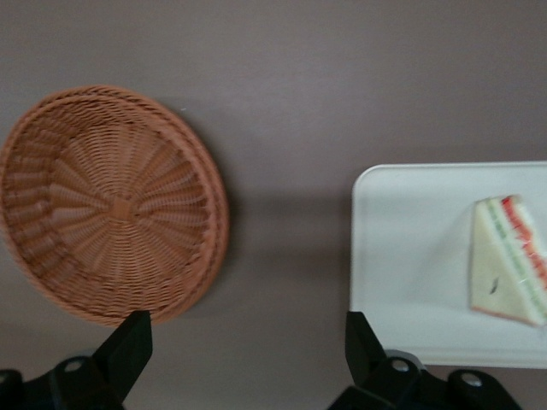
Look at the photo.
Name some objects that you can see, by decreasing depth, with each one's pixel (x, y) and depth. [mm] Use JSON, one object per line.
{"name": "brown wicker basket", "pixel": [113, 207], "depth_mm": 431}
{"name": "white tray", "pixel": [411, 232], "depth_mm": 411}

